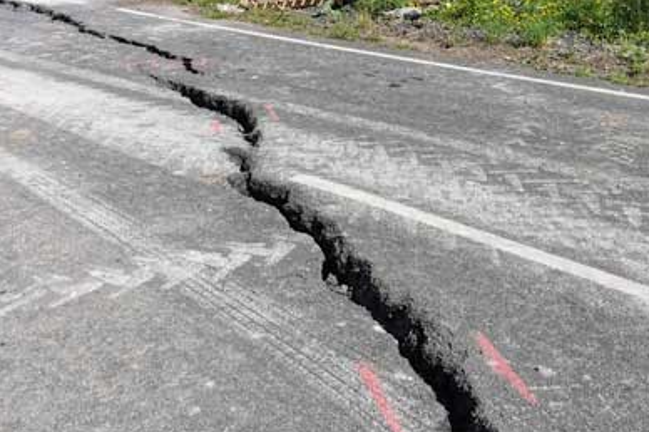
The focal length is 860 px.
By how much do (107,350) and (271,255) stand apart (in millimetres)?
1045

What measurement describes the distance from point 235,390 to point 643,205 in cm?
267

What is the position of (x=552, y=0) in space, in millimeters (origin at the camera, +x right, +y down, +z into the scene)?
(2679, -2522, 10050)

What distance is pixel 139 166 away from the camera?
218 inches

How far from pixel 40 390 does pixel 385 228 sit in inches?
77.1

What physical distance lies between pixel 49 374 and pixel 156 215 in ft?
5.19

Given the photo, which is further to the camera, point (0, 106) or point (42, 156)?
point (0, 106)

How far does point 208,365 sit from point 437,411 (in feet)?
2.92

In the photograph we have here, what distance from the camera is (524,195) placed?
16.0 feet

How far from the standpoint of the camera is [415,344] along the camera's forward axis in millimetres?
3458

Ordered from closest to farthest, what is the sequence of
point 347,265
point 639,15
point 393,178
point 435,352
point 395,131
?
point 435,352 → point 347,265 → point 393,178 → point 395,131 → point 639,15

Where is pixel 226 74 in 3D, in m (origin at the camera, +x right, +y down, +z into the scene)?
(-0.90, -1.30, 7.86)

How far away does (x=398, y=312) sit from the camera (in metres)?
3.68

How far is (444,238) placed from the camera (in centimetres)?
435

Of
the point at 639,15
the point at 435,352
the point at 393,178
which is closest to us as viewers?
the point at 435,352

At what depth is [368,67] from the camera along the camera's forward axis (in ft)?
26.7

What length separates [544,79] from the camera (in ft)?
24.9

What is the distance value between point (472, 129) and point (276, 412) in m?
3.52

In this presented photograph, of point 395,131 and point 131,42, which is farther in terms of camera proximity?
point 131,42

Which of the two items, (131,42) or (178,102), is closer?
(178,102)

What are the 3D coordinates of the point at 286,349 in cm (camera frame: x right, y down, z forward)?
(-15, 52, 343)

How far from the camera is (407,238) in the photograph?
172 inches

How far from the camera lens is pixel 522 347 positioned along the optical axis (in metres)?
3.40
